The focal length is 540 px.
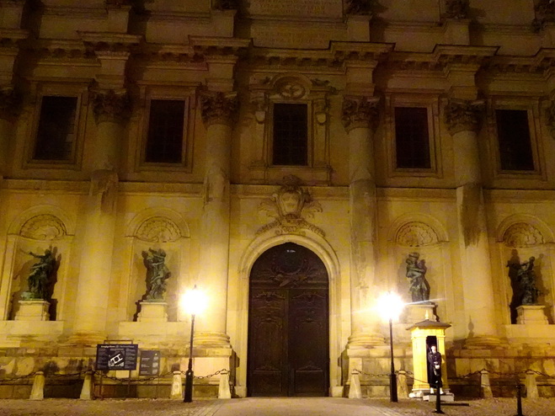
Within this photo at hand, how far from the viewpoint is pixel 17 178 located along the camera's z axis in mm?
22429

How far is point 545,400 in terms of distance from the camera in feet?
56.5

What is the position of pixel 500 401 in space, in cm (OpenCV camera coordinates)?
(716, 621, 1684)

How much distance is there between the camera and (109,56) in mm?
23109

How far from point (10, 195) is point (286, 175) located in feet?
36.3

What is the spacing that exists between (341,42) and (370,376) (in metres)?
13.4

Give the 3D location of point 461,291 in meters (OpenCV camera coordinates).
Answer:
(7.36, 3.36, 21.23)

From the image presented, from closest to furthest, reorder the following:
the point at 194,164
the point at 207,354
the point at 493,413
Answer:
1. the point at 493,413
2. the point at 207,354
3. the point at 194,164

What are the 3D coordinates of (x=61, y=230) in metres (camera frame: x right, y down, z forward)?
(-8.58, 0.91, 22.22)

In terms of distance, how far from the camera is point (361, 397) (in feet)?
60.0

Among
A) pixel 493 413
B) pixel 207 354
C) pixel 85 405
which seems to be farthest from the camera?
pixel 207 354

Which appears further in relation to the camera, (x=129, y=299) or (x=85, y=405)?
(x=129, y=299)

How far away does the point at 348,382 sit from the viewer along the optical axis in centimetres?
1922

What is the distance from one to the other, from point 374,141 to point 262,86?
5389 millimetres

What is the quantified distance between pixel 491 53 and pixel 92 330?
63.9 feet

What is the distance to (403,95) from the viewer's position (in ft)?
78.5

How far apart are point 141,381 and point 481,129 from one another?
1715 cm

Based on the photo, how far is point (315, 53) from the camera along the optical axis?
23332mm

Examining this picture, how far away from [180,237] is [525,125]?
1588cm

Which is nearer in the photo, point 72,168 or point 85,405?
point 85,405

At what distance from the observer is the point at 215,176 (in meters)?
21.7

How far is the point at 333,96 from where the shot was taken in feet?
77.6

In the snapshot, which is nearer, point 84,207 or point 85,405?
point 85,405
